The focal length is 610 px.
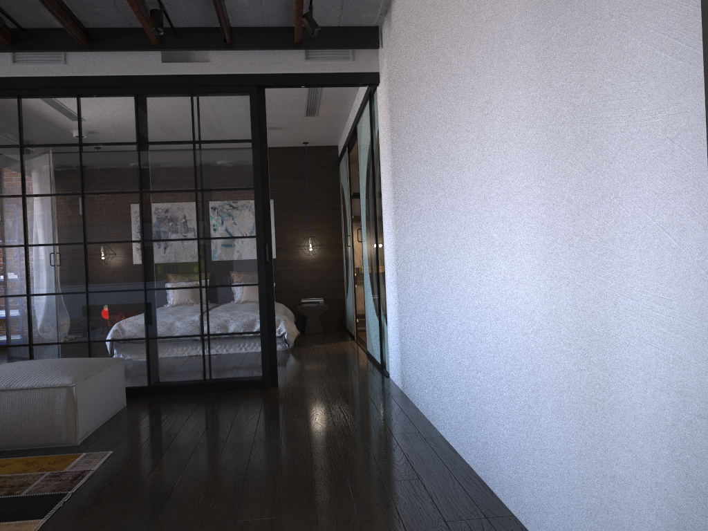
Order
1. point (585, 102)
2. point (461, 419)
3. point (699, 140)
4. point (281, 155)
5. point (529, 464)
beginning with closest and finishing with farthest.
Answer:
point (699, 140) → point (585, 102) → point (529, 464) → point (461, 419) → point (281, 155)

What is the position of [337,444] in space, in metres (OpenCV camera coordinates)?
(-0.08, 0.91, 3.18)

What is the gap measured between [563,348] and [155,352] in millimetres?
3673

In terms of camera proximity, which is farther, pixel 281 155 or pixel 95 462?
pixel 281 155

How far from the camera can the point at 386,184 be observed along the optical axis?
4.78 metres

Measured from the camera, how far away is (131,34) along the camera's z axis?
445 cm

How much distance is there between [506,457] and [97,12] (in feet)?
12.7

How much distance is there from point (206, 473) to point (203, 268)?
220cm

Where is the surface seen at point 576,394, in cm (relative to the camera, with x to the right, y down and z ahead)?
(61, 34, 167)

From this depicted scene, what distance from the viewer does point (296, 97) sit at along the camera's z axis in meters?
6.47

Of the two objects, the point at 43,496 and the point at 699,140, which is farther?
the point at 43,496

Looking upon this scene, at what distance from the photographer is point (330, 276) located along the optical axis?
9.07 meters

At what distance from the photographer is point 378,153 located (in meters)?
5.26

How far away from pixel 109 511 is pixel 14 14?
11.4 ft

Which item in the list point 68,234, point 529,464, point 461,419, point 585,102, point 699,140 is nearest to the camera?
point 699,140

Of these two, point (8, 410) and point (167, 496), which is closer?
point (167, 496)

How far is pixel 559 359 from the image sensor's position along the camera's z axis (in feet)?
5.81

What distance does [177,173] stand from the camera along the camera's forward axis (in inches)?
186

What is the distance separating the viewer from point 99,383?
3773 mm

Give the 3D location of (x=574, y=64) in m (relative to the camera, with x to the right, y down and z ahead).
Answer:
(0.57, -0.53, 1.60)

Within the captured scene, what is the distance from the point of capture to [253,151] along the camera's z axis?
15.7ft

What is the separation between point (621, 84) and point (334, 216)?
7.76 metres

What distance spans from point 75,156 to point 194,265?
3.96ft
